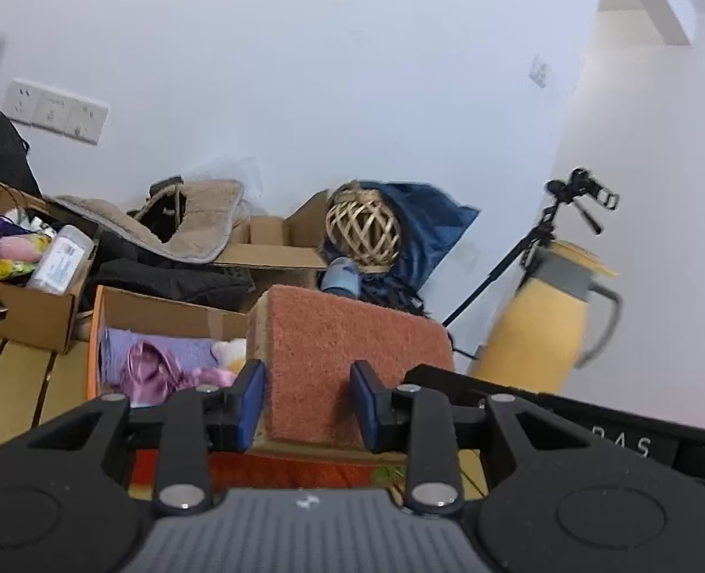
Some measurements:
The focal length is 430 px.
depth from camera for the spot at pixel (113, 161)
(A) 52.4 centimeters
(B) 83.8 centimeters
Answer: B
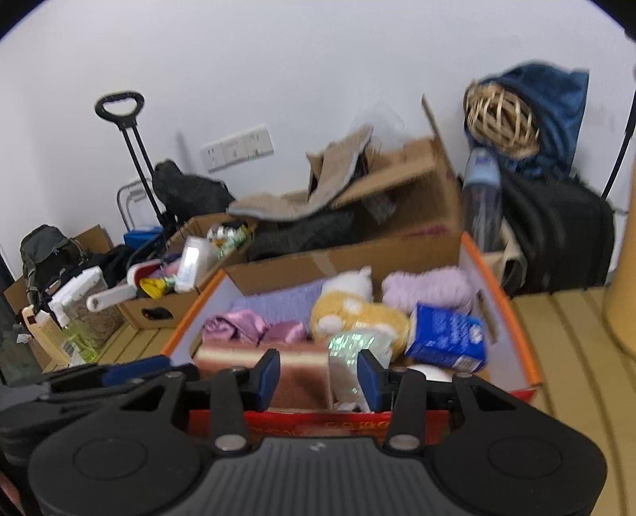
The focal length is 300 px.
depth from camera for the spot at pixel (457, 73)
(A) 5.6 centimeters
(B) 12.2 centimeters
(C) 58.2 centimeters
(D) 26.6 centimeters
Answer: C
